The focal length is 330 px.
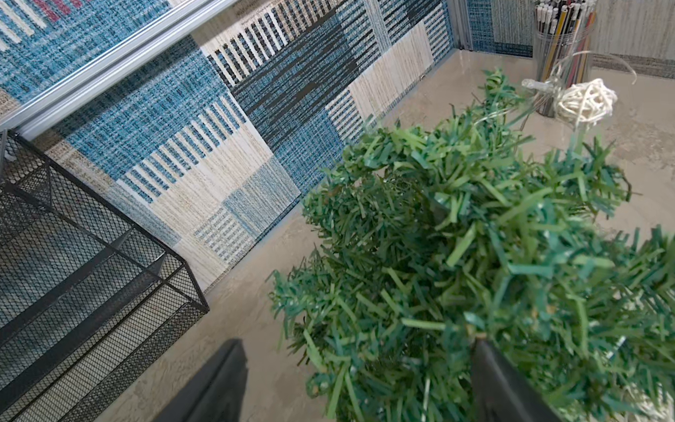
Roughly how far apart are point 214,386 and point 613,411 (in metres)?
0.135

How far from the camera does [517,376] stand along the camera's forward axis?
3.19 inches

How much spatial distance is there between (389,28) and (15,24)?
60.5 centimetres

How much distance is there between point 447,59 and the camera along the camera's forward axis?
809mm

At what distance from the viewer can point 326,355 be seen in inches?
6.18

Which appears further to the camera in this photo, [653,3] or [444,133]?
[653,3]

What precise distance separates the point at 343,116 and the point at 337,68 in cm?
9.8

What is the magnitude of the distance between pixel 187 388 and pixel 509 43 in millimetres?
918

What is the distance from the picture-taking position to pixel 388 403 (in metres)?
0.145

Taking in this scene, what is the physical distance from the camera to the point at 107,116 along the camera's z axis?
0.477 meters

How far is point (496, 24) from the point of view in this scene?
0.741m

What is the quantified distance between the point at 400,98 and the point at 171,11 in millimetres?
517

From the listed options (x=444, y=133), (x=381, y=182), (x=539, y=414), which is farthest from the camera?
(x=381, y=182)

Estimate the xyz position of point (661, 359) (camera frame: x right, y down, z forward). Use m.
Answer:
(0.138, 0.059, 0.140)

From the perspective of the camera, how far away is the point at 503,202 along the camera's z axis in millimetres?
113

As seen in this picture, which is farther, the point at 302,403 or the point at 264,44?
the point at 264,44

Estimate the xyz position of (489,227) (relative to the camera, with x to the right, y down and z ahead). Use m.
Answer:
(0.053, 0.005, 0.114)

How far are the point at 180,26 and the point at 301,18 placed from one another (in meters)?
0.229

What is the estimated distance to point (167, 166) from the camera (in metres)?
0.554

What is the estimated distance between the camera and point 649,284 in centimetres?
14.2

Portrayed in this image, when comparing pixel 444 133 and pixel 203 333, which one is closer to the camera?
pixel 444 133

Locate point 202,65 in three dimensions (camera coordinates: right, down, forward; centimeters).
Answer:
(-21.2, -21.7, 51.8)

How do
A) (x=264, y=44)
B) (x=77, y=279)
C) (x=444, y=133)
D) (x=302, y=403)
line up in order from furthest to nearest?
(x=264, y=44) → (x=77, y=279) → (x=302, y=403) → (x=444, y=133)
